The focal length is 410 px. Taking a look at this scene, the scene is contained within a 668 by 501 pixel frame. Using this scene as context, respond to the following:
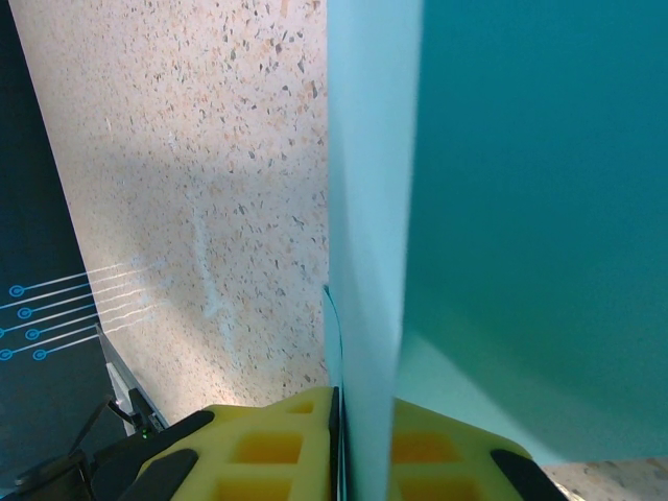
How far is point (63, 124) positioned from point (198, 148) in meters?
0.36

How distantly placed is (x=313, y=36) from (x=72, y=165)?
1.507 ft

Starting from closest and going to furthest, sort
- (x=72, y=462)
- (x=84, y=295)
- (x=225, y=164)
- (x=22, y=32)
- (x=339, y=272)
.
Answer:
(x=339, y=272), (x=225, y=164), (x=72, y=462), (x=22, y=32), (x=84, y=295)

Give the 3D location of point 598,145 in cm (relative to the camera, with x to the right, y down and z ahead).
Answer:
(4.2, -1.7, 6.4)

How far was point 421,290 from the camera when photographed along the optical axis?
9.6cm

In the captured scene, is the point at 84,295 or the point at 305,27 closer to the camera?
the point at 305,27

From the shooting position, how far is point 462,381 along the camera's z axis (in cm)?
9.6

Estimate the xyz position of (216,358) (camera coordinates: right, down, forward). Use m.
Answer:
(-0.072, 0.063, 0.247)

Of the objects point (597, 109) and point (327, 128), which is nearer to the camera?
point (597, 109)

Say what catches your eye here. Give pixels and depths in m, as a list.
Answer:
- faint pale scuff [204,261]: 0.220 m

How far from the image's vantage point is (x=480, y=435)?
65mm

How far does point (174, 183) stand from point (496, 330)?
0.19 m

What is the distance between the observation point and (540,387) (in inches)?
3.27

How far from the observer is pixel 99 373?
69.7 cm

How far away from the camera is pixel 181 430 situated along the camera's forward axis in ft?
0.44

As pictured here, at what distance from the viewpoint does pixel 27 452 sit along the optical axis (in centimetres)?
65.1

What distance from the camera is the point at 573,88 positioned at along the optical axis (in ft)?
0.21

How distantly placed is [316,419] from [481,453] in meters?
0.03
